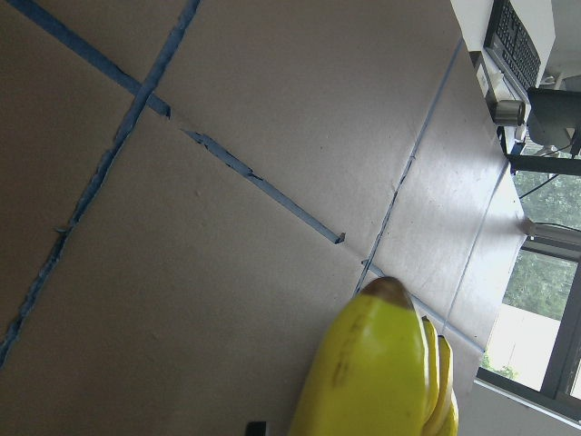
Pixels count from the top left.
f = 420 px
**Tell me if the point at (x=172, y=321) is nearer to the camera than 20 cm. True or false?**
false

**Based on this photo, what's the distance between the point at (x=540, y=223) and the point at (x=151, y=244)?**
Estimated: 123.8 cm.

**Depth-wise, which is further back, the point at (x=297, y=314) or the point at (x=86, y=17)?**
The point at (x=297, y=314), by depth.

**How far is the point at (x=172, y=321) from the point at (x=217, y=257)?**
Around 6.7 cm, point to point.

